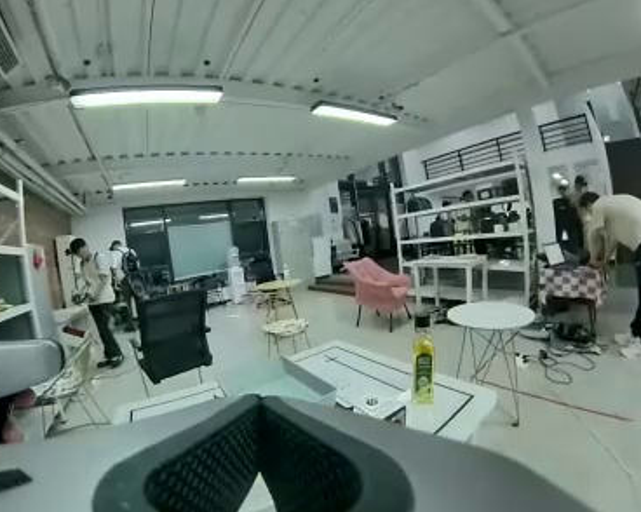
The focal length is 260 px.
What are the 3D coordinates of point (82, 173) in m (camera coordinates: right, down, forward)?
(-3.475, -1.327, 2.843)

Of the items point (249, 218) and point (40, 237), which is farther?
point (249, 218)

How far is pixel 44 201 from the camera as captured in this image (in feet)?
9.06

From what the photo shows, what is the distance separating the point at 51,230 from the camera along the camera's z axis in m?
2.96

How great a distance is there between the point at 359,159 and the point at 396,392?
492.7 centimetres

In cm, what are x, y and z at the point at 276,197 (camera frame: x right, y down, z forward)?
(-85.1, -116.1, 507.8)

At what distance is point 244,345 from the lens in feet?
10.22

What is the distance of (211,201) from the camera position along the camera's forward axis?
4.62 metres

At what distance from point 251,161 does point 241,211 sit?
99.8cm

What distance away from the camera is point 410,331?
3.02 meters

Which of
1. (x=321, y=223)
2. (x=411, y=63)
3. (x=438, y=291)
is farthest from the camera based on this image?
(x=321, y=223)

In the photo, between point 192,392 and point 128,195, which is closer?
point 192,392

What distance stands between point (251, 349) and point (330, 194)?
11.960ft

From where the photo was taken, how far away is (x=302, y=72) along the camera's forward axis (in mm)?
2385

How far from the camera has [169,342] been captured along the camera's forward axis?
1.51 m

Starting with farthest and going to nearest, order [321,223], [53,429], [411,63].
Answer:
[321,223]
[411,63]
[53,429]

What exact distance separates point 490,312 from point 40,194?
17.720ft

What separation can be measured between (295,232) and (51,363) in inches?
208.62

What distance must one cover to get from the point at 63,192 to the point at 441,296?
19.101 ft

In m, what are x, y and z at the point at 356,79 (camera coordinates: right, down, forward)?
(0.458, -1.930, 2.654)

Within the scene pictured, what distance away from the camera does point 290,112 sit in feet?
10.37

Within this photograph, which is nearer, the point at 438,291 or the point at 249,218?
the point at 438,291

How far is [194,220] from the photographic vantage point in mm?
4482
